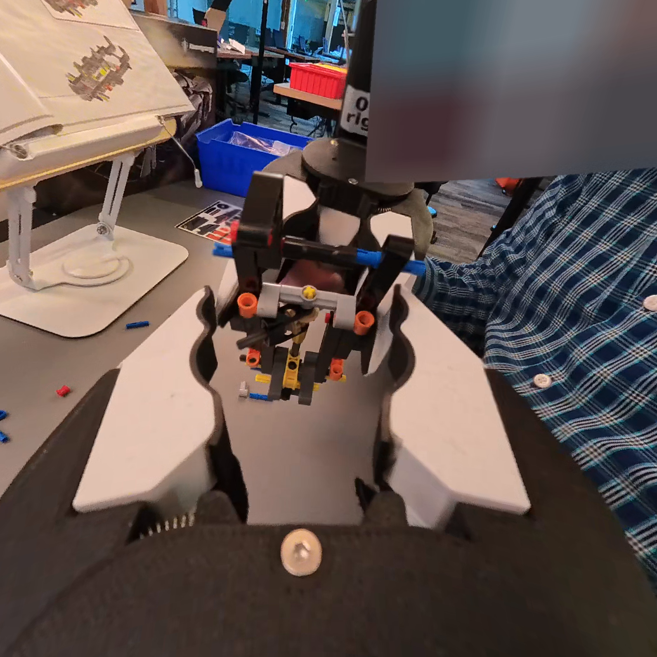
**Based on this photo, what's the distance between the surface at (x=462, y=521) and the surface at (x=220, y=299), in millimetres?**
118mm.

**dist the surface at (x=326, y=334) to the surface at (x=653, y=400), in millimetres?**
190mm.

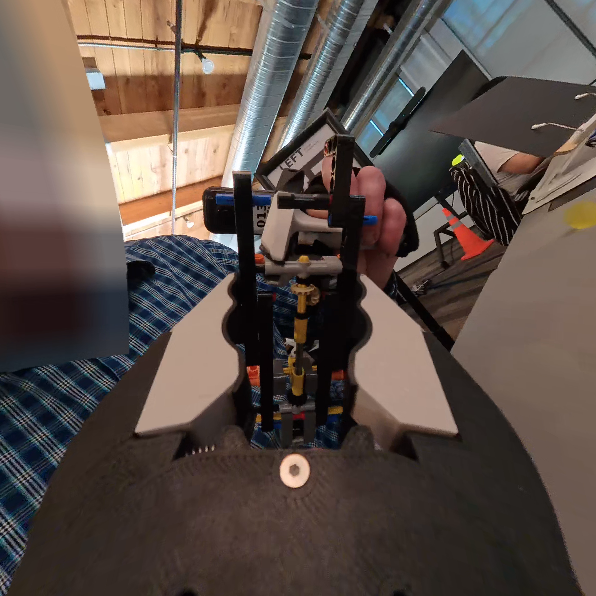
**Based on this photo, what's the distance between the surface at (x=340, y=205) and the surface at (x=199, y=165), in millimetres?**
4302mm.

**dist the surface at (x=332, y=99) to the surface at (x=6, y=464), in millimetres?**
5213mm.

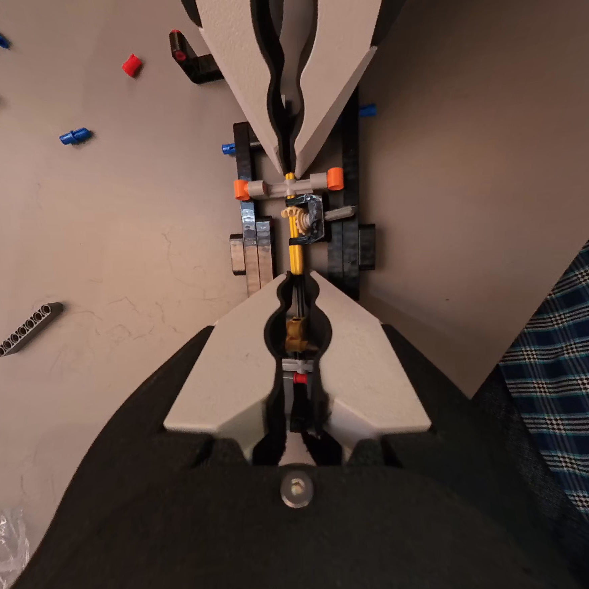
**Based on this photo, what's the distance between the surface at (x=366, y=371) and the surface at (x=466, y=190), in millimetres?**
119mm.

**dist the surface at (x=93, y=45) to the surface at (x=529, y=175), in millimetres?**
243mm.

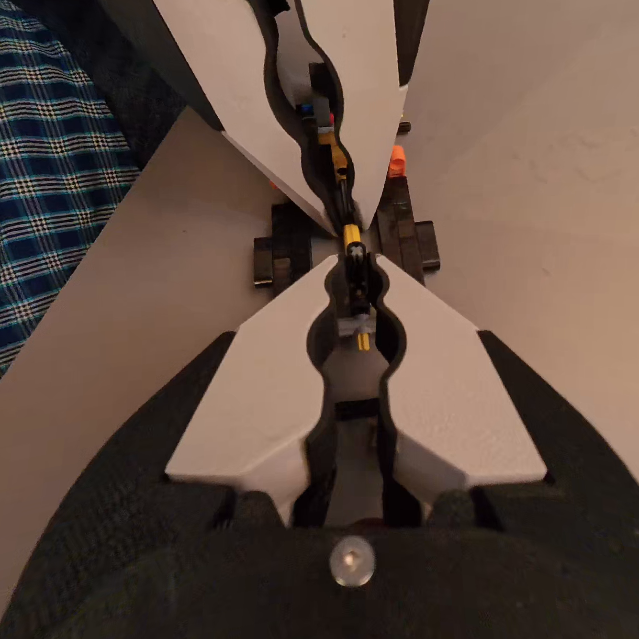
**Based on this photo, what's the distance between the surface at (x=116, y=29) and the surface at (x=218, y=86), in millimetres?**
189mm.

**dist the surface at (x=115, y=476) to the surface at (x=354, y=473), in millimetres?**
101mm.

